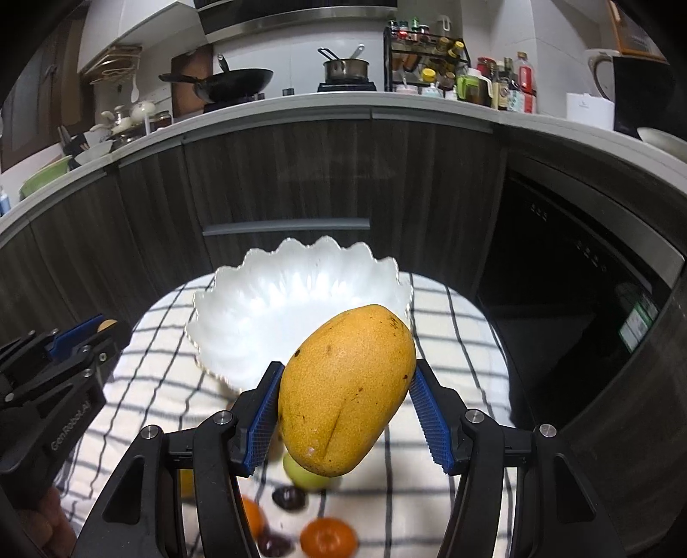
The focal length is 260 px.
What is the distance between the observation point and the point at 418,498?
185 millimetres

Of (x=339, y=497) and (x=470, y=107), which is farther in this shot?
(x=470, y=107)

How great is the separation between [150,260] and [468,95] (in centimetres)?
139.4

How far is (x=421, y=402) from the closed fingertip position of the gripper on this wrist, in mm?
43

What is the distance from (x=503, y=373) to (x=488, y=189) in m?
0.632

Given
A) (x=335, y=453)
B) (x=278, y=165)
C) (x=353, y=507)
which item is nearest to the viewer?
(x=335, y=453)

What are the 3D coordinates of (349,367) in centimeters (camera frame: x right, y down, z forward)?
(0.1, 2.5, 9.1)

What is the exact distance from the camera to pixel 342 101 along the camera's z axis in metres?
0.555

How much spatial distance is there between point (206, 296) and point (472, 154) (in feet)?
2.480

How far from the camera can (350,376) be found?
89 millimetres

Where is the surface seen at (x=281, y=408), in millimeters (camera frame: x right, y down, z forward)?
(-25, 44, 93)

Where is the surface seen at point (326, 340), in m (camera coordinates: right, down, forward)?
(-0.008, 0.017, 0.100)

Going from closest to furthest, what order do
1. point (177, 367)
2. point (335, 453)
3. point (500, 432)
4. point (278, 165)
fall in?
point (500, 432), point (335, 453), point (177, 367), point (278, 165)

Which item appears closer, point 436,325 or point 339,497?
point 339,497

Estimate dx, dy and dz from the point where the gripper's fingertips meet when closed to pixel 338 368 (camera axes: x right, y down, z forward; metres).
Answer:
(-0.004, -0.011, -0.038)

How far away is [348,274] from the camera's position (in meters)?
0.410

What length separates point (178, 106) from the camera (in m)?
0.919

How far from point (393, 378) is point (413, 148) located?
0.721 m

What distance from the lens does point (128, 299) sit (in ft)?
2.715

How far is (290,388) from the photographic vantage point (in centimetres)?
9.3

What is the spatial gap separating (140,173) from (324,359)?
3.432 ft

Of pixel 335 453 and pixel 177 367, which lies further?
pixel 177 367

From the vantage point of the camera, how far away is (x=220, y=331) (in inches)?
12.94

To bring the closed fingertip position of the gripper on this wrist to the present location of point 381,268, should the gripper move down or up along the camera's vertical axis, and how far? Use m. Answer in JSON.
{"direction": "up", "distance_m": 0.075}

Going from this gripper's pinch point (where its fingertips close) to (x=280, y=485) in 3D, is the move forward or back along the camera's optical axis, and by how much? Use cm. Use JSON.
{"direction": "forward", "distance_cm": 7.0}

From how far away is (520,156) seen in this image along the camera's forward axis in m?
0.518

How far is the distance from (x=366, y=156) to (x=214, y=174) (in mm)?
475
